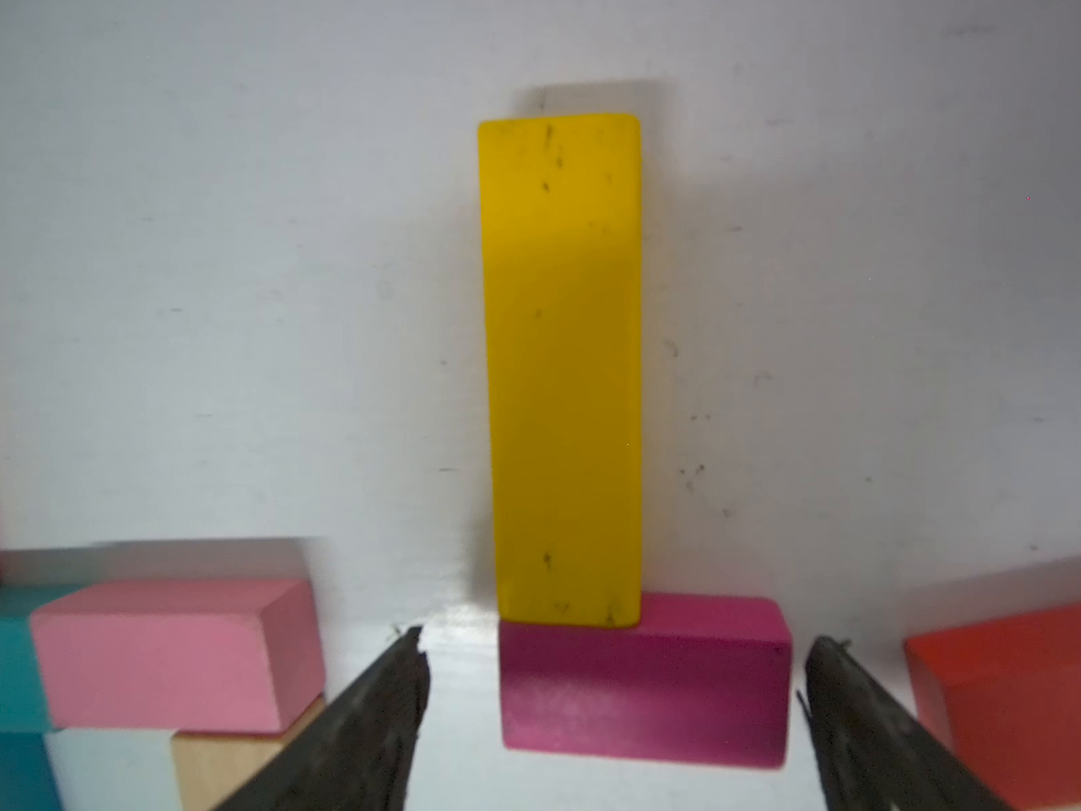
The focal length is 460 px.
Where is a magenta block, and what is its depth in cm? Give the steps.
Position in the image: (644, 691)
Edge pixels: (499, 668), (789, 685)
Size in pixels = sqrt((789 - 499)^2 + (685 - 668)^2) = 290 px
True size: about 6.1 cm
Distance from the camera = focal length * true size / size in pixels = 460 * 6.1 / 290 = 9.7 cm
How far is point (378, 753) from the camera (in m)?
0.084
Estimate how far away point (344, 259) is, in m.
0.102
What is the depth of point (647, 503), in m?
0.105
